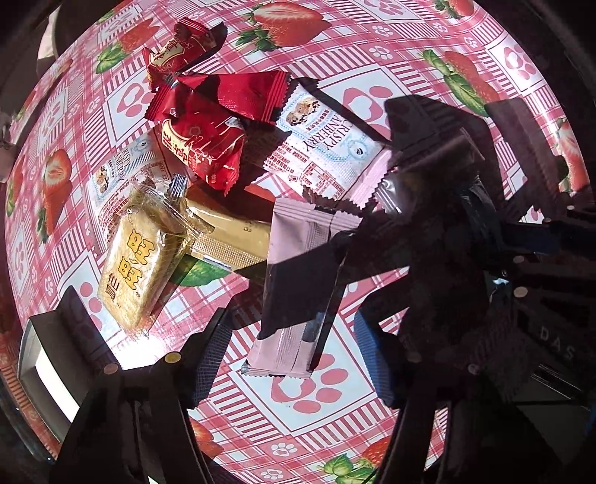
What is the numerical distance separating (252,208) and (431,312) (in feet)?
0.429

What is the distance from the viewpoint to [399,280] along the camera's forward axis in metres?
0.128

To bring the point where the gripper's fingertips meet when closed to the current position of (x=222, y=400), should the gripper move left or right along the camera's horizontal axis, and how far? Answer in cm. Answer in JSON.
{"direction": "left", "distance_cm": 4.9}

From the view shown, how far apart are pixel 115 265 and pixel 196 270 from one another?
53mm

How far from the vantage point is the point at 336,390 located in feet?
0.428

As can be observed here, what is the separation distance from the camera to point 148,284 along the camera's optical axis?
10.7 cm

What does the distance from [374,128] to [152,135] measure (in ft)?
0.501

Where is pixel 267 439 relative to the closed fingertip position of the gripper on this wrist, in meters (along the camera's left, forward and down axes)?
(0.020, 0.002, 0.107)

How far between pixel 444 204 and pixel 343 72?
0.380ft

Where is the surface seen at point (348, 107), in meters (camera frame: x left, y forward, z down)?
(-0.036, 0.126, -0.096)

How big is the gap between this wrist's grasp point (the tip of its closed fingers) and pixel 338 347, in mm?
36

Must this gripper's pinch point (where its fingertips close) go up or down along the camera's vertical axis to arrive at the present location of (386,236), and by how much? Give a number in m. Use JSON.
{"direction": "up", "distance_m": 0.045}

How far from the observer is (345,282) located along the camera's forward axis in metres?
0.129

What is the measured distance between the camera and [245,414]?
0.132m

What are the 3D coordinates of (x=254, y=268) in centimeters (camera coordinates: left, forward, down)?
(2.0, 12.2, 0.8)

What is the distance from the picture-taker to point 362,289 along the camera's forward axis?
12.8 centimetres

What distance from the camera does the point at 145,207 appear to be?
0.338 ft

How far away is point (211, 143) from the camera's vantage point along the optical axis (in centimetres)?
10.8

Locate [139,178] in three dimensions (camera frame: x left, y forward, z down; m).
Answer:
(0.096, 0.114, -0.047)

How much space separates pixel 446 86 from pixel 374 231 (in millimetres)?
155

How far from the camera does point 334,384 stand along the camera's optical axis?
0.130m

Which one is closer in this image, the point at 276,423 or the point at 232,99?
the point at 232,99

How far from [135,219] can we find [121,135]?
0.095 meters
